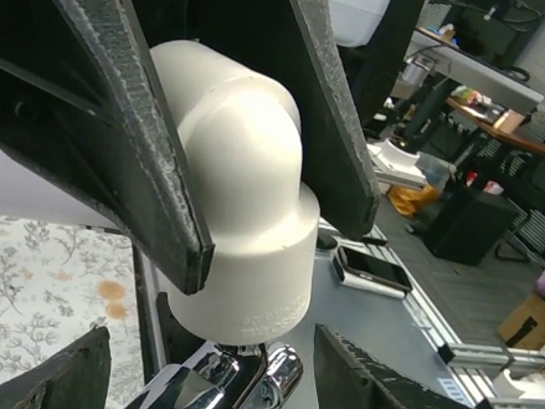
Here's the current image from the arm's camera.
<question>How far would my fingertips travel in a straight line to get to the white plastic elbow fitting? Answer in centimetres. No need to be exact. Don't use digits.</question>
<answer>seven centimetres</answer>
